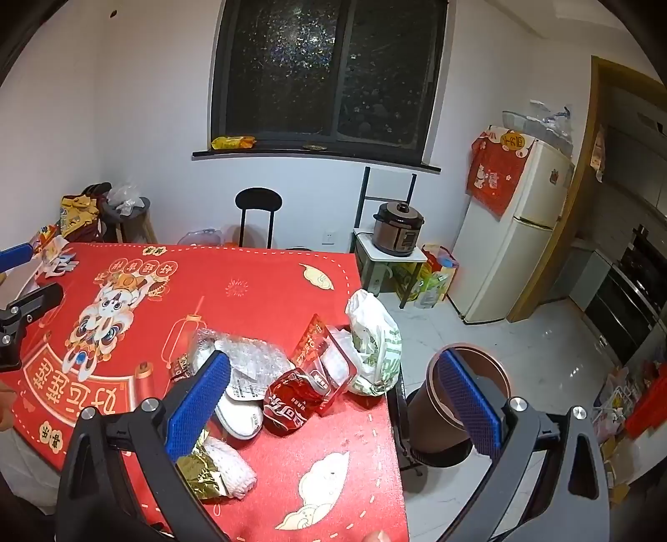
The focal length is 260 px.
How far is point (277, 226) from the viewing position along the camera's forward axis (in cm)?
162.8

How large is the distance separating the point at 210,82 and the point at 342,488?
170.9 centimetres

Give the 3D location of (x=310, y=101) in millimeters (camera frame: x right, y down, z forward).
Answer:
(-129, -1055, 1277)

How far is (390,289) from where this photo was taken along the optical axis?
1879mm

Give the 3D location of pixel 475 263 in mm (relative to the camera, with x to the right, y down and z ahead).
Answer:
(987, -98, 1583)

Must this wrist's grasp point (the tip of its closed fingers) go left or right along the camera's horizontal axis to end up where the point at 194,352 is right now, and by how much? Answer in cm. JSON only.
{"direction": "left", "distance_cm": 21.2}

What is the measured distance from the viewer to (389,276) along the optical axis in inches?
70.33

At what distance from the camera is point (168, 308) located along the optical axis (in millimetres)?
552

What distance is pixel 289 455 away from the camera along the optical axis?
0.341 metres

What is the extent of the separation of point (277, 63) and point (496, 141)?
1423 mm

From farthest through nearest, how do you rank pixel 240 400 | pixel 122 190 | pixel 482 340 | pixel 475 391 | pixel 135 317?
pixel 482 340, pixel 122 190, pixel 135 317, pixel 240 400, pixel 475 391

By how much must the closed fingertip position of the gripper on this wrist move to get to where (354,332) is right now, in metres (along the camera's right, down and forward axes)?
(0.040, 0.064, 0.327)

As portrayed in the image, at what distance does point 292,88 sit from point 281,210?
0.785m

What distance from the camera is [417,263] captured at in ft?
5.081

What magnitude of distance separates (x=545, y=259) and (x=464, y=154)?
0.965m

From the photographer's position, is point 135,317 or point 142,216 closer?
point 135,317

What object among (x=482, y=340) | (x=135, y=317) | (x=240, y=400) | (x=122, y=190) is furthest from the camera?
(x=482, y=340)

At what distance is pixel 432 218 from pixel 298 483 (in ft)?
6.107

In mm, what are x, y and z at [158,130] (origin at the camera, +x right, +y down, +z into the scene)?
(-1006, -847, 1046)

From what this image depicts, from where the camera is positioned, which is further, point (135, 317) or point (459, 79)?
point (459, 79)

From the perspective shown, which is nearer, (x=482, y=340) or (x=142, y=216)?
(x=142, y=216)

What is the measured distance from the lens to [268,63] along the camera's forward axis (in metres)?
1.066

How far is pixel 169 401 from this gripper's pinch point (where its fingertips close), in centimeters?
8.4

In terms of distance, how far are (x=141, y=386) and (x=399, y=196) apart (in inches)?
67.15

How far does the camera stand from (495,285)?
146.7cm

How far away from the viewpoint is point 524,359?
1442 mm

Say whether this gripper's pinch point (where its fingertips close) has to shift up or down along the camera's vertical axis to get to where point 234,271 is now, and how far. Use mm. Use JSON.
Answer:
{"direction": "up", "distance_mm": 54}
